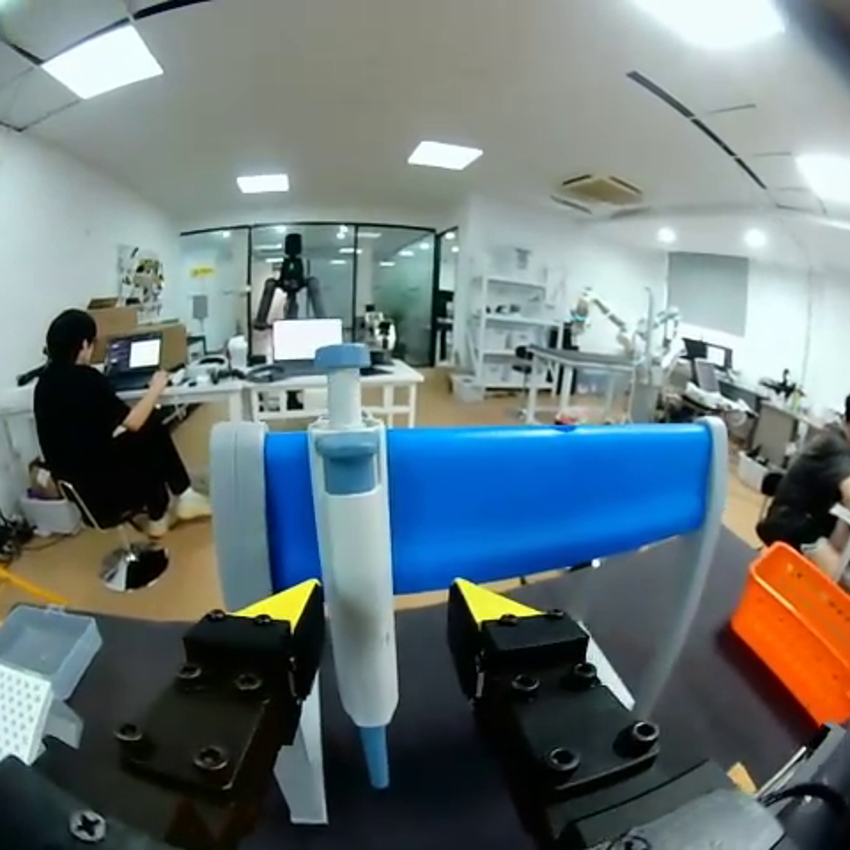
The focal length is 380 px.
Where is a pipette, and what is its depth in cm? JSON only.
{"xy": [337, 533], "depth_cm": 11.2}
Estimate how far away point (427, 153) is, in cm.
270.5
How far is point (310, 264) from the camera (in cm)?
513.6
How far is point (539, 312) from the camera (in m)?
4.393
